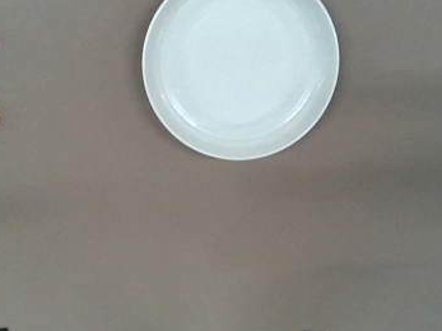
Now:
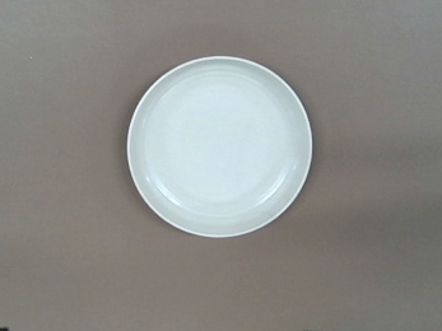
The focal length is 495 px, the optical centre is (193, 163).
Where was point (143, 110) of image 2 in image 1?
[159, 23]
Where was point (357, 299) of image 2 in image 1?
[376, 225]
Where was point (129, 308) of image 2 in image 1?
[144, 231]
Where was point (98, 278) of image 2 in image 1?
[113, 200]
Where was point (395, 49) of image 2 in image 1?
out of view
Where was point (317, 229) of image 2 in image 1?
[340, 153]
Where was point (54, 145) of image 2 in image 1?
[65, 61]
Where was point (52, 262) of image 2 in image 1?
[66, 184]
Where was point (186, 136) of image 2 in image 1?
[205, 52]
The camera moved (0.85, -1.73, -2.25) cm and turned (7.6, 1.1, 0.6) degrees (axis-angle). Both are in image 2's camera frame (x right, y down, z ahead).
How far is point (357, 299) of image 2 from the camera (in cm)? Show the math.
Match in image 1: (376, 225)
Lens distortion: small
Corrected for the turn = (376, 225) rotated by (-7.6, -1.1, -0.6) degrees = (371, 291)
Shift in x = 371 - 357 = 14 px
Pixels from centre = 371 - 193 = 178 px
Depth = (focal length × move right - pixels from centre × move ahead) / shift = (495 × 0.85 - 178 × (-2.25)) / 14 = (420.75 - (-400.5)) / 14 = 821.25 / 14 = 58.7 cm
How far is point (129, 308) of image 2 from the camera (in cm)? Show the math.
Match in image 1: (144, 231)
Lens distortion: small
Corrected for the turn = (144, 231) rotated by (-7.6, -1.1, -0.6) degrees = (134, 300)
Shift in y = 300 - 308 = -8 px, too small to triangulate
Depth by eye ≈ 59.8 cm
